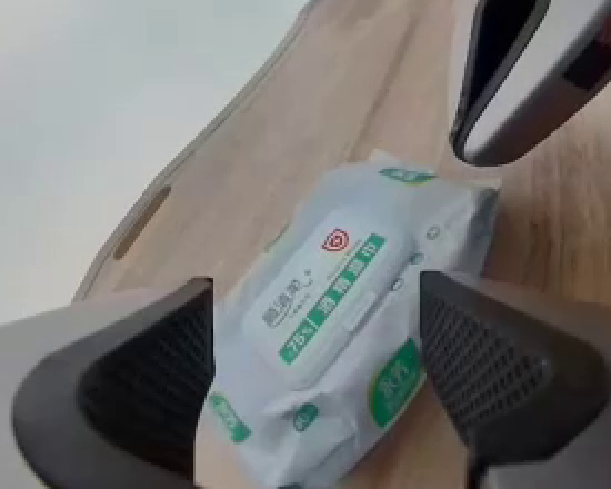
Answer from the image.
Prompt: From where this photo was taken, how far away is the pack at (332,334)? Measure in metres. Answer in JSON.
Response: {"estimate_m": 0.165}

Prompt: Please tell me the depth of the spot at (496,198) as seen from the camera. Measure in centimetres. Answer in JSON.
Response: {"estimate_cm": 17.5}

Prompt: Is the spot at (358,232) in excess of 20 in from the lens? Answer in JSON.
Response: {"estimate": false}

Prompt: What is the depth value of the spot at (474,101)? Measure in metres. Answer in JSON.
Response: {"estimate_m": 0.128}

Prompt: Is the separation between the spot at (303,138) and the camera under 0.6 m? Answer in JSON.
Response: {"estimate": true}

